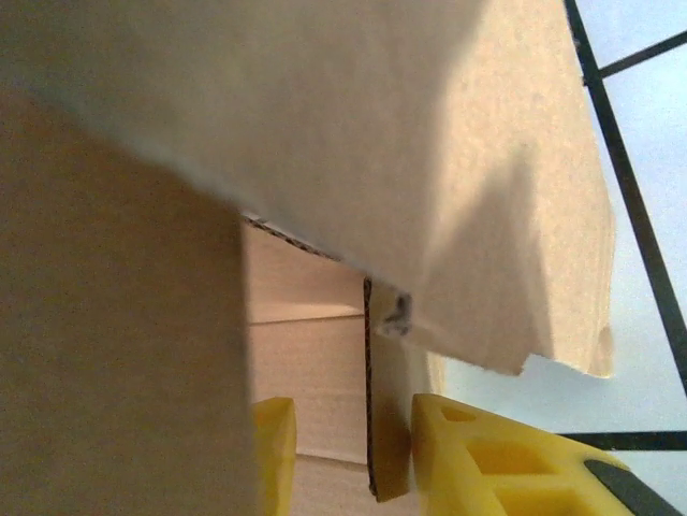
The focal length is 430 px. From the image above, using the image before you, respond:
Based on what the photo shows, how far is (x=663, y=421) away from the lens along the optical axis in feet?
0.306

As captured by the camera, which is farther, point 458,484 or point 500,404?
point 500,404

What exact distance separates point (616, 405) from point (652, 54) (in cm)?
9.7

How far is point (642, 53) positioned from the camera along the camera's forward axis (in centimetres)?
12.0

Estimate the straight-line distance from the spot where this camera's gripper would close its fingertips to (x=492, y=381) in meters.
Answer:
0.047

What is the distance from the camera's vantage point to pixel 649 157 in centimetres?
11.1

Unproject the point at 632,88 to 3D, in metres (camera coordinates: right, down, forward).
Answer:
(0.082, -0.049, 0.118)

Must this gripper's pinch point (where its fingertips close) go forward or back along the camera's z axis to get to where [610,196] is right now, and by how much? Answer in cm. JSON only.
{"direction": "forward", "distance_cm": 2.1}

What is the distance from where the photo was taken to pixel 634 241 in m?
0.107

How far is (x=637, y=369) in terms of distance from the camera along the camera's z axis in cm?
9.9

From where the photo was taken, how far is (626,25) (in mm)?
125

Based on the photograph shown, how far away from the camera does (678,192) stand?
0.342 feet

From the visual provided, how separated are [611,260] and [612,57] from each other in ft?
0.207

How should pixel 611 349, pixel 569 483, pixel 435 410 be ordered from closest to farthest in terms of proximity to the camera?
pixel 569 483, pixel 435 410, pixel 611 349

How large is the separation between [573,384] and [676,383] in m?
0.021

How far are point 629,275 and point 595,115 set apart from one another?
0.049m

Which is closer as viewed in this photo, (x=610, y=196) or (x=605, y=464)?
(x=605, y=464)

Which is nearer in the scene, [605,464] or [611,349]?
[605,464]

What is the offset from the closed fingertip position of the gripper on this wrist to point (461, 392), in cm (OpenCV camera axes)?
(3.2, 0.3, 2.9)

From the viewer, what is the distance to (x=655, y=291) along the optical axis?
101mm

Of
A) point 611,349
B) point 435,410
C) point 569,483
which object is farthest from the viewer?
point 611,349

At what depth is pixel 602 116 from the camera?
12.1 cm

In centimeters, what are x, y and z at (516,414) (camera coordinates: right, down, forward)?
(4.6, 4.0, 11.2)

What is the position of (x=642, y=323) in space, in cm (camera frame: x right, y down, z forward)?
(7.2, 1.5, 10.1)

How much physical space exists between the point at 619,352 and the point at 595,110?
7.0cm

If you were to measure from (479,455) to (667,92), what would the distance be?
110mm
